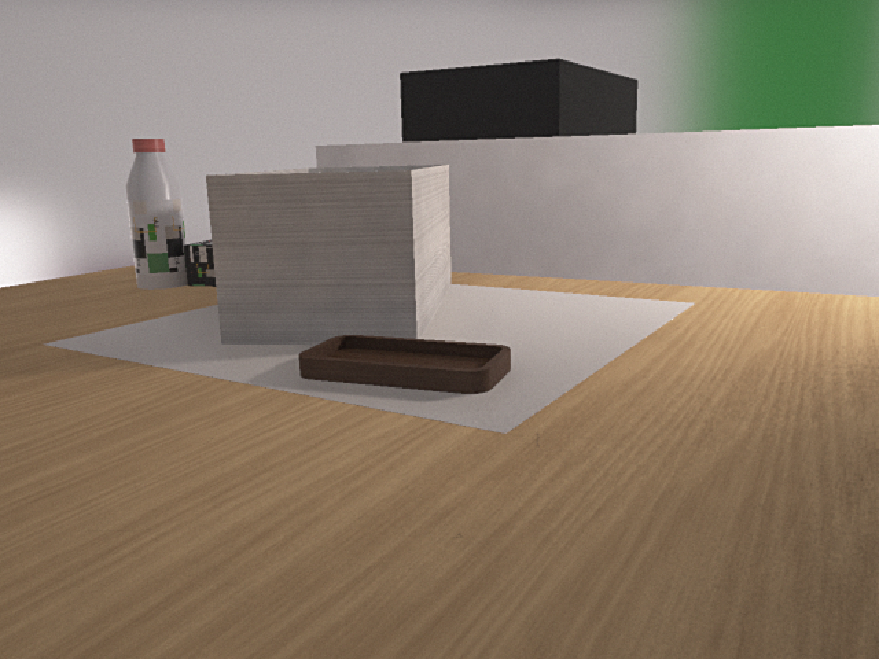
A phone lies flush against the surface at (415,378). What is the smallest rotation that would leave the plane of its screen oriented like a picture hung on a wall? Approx. 0°.
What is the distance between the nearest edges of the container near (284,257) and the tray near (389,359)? Approx. 2 cm.
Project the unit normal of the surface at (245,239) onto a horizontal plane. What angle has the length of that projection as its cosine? Approx. 0°.
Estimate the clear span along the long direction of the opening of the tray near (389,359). Approx. 11 cm.
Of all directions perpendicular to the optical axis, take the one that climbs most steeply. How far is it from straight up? Approx. 13°.
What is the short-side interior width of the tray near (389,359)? Approx. 5 cm.
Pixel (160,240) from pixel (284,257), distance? Approx. 30 cm.
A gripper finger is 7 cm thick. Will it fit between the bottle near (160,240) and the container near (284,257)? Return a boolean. True
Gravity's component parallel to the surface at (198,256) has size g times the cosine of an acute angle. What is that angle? Approx. 0°.
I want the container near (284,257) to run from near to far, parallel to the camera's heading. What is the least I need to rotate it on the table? Approx. 7°.
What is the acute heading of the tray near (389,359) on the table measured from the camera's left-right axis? Approx. 21°.
